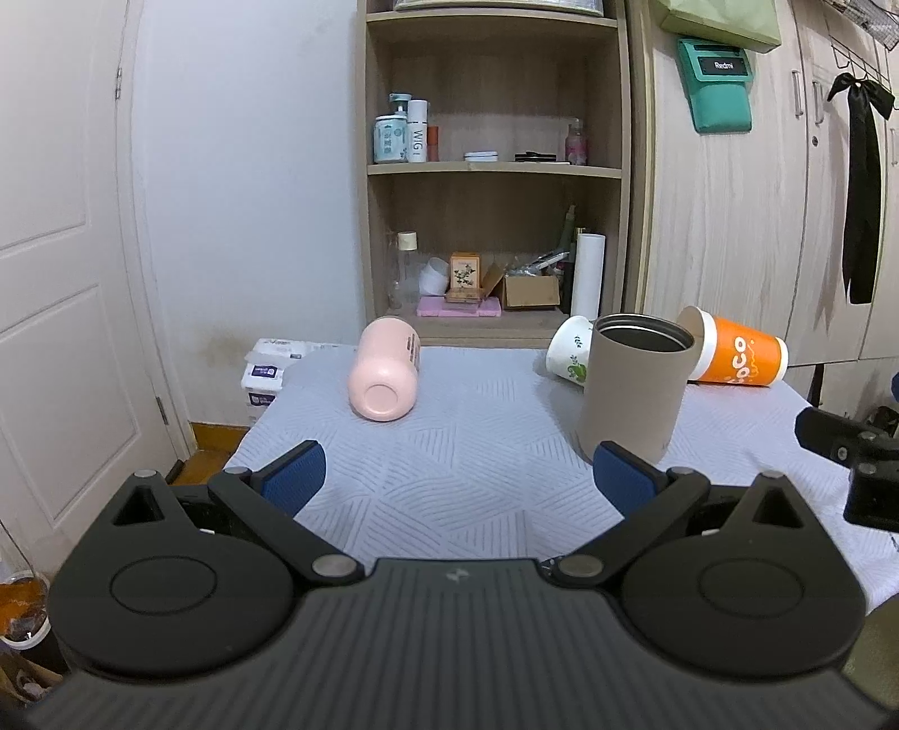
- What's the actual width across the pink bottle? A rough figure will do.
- About 5 centimetres
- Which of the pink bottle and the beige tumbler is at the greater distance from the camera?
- The pink bottle
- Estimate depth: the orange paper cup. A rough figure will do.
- About 37 centimetres
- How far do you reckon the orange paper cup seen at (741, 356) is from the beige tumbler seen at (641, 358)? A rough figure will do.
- About 22 centimetres
